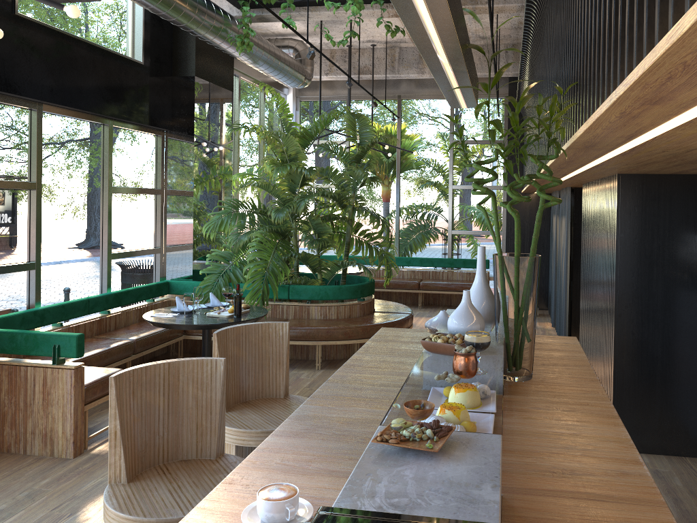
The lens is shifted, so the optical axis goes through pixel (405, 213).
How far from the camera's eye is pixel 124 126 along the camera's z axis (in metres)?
6.49

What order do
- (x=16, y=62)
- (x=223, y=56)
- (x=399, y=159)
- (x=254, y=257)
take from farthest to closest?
(x=399, y=159), (x=223, y=56), (x=254, y=257), (x=16, y=62)

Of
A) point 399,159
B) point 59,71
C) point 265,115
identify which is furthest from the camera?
point 399,159

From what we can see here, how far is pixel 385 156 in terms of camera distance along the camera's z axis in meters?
11.1

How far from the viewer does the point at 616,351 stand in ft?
14.4

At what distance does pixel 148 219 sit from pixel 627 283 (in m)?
5.35

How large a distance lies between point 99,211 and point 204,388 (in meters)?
4.42

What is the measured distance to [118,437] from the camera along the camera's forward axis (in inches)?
88.7

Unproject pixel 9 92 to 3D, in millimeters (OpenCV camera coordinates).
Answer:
(-3204, -969, 4875)

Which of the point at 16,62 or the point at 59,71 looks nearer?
the point at 16,62

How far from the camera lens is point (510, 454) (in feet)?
5.77

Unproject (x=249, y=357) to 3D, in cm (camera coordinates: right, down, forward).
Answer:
(-84, 78, 325)

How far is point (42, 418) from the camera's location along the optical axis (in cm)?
418

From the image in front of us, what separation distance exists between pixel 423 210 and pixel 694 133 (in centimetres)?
902

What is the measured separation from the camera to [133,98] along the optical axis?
6482 mm

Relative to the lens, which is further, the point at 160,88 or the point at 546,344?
the point at 160,88

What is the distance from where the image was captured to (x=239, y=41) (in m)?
6.30

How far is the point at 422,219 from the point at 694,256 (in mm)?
6962

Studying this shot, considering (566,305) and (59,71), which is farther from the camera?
(566,305)

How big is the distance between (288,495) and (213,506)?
218 millimetres

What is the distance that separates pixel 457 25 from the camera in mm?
1903

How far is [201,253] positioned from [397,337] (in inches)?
189

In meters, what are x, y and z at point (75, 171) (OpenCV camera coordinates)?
(-3.20, -0.40, 5.85)
